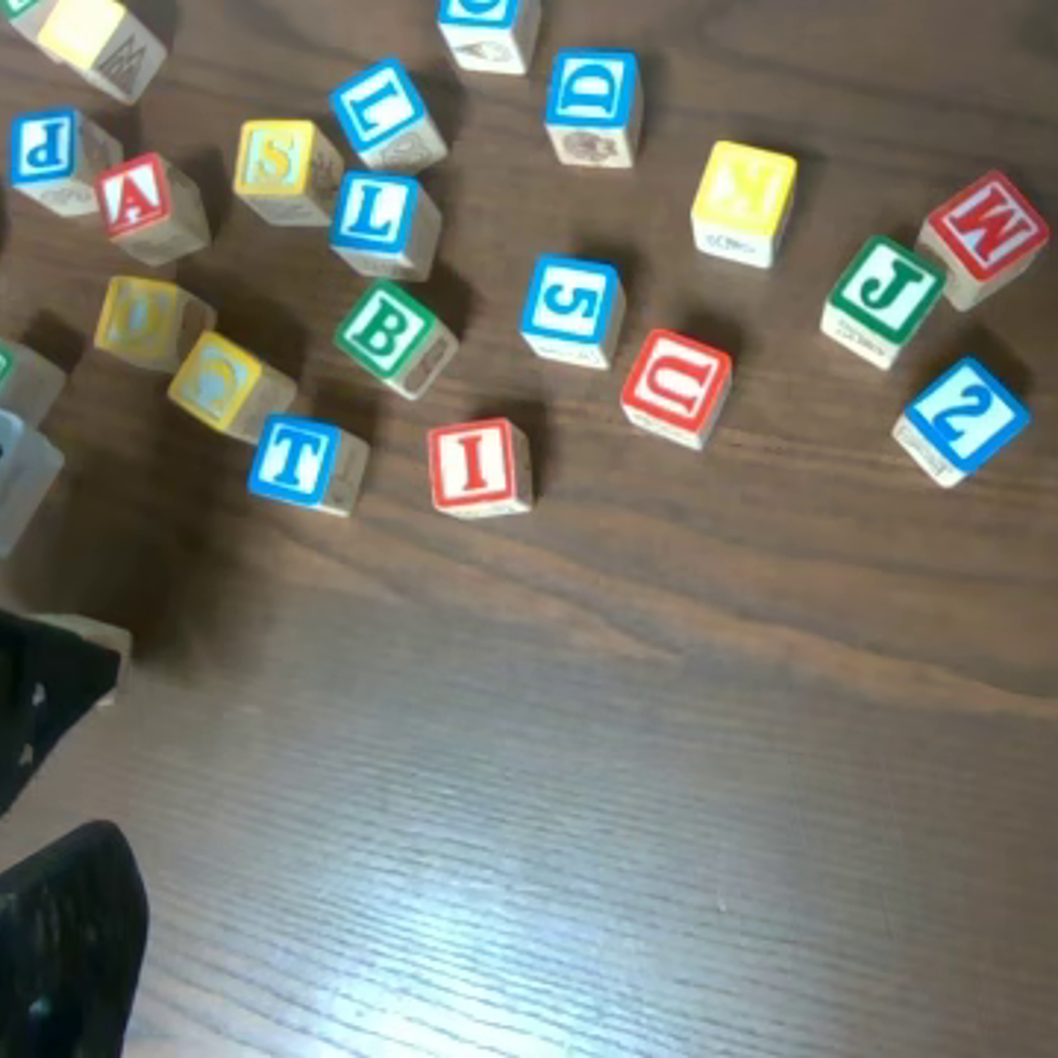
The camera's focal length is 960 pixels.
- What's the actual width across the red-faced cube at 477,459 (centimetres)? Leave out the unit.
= 3.4
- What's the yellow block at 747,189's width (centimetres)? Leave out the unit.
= 3.2
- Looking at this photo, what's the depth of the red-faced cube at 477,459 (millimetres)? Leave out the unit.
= 336
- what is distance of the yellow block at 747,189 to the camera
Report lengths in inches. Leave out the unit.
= 13.1
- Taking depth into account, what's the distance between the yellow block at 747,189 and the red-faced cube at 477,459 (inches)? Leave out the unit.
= 5.2
